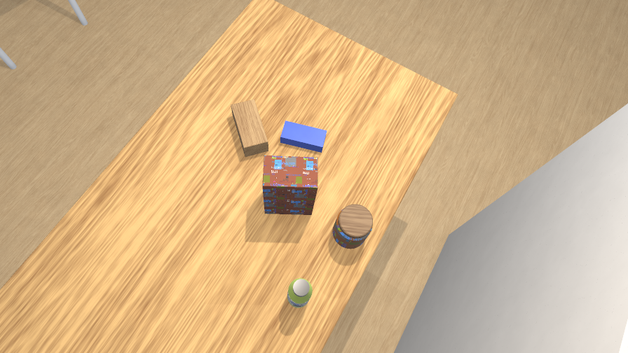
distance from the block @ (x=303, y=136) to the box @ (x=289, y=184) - 0.226 meters.
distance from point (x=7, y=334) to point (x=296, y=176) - 0.629 meters.
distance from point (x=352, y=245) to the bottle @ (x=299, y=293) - 0.179 meters.
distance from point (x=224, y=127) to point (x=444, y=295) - 0.900 meters.
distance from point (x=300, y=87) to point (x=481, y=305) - 0.700 meters.
